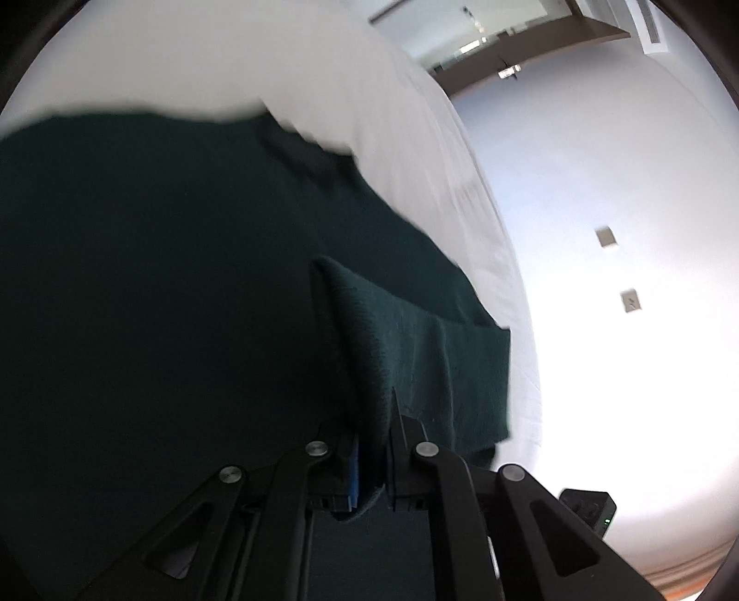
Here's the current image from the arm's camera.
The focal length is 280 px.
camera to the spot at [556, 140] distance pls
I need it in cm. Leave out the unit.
111.3
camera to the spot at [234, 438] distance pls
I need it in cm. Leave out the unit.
12.4
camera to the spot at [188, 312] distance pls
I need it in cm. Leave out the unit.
12.3
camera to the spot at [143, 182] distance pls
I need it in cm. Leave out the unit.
11.0
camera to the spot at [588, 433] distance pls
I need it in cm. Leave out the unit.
95.0
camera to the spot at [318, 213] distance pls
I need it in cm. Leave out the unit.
19.4
